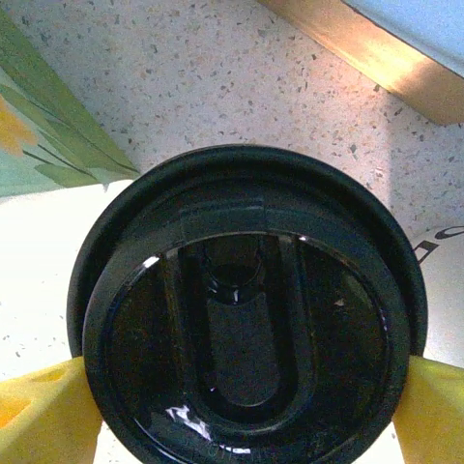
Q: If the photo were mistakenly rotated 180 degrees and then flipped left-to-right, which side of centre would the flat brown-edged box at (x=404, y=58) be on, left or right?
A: right
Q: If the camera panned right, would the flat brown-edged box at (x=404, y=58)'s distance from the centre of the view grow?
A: no
